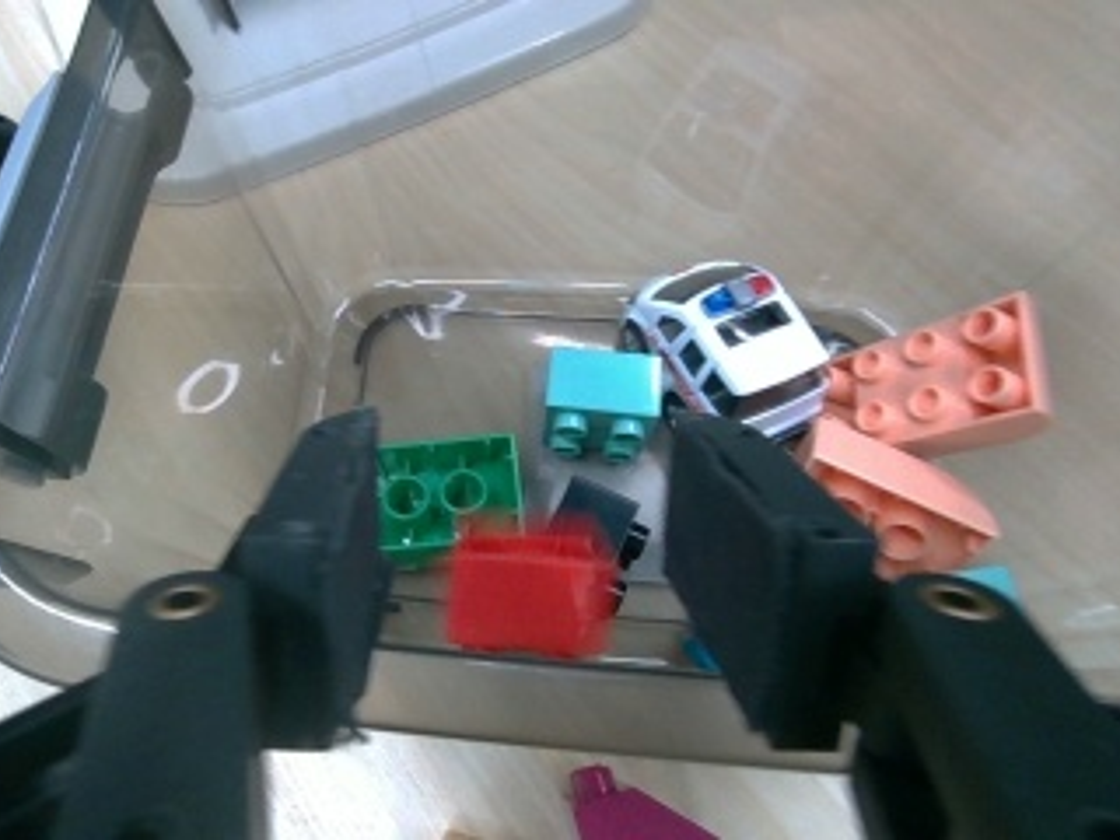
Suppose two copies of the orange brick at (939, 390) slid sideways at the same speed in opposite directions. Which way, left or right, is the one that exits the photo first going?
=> right
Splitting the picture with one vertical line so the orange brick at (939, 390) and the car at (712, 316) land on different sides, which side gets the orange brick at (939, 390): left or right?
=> right
